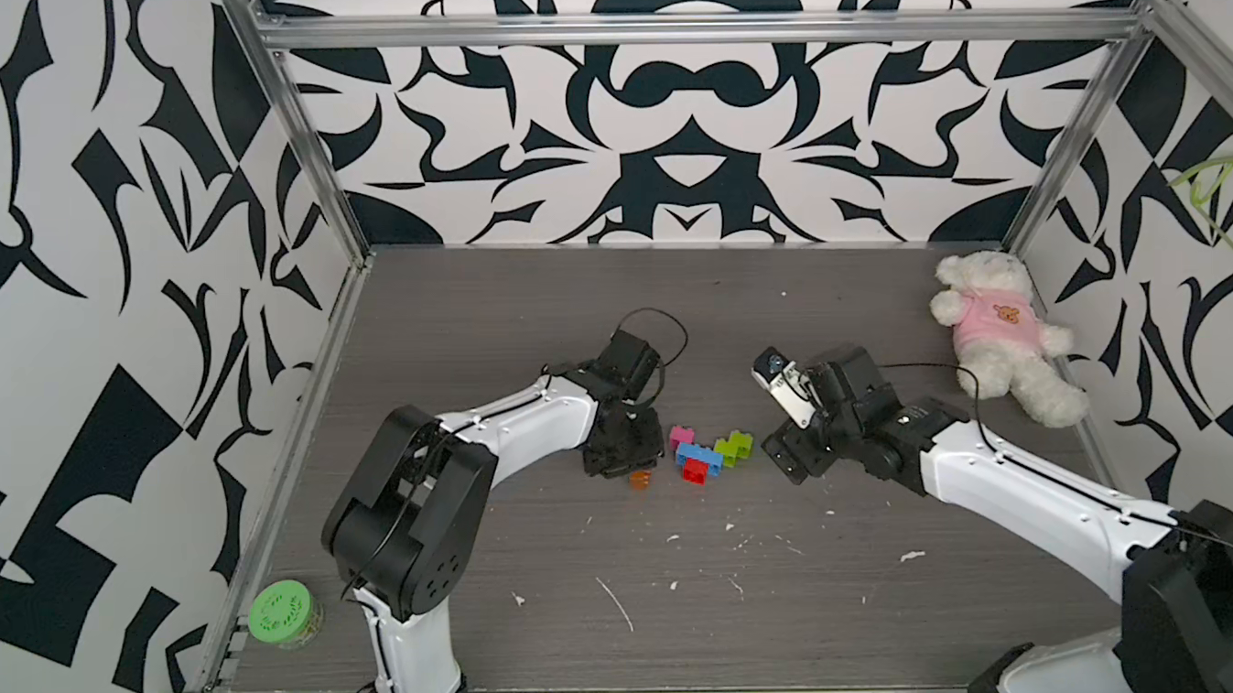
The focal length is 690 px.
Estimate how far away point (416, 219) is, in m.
1.213
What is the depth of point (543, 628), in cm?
85.1
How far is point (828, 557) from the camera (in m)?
0.888
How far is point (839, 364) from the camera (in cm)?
66.8
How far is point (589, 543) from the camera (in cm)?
90.1
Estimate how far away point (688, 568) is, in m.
0.876
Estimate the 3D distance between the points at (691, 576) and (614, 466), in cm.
17.1
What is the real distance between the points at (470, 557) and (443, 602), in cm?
3.6
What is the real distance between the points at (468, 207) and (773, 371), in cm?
67.4
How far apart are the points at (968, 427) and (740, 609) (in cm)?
39.6
